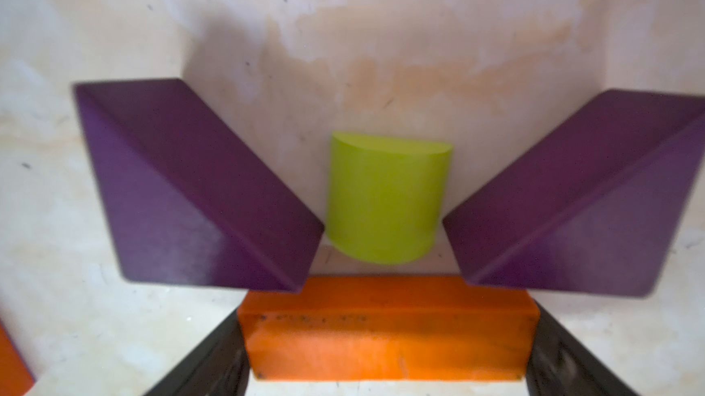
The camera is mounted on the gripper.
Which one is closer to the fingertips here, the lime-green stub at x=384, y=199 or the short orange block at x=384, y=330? short orange block
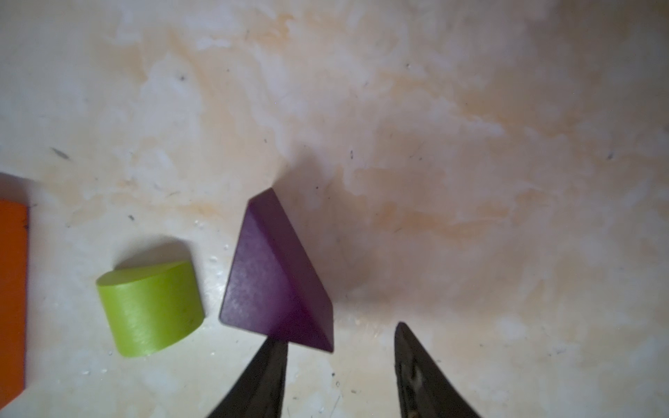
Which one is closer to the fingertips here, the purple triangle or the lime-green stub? purple triangle
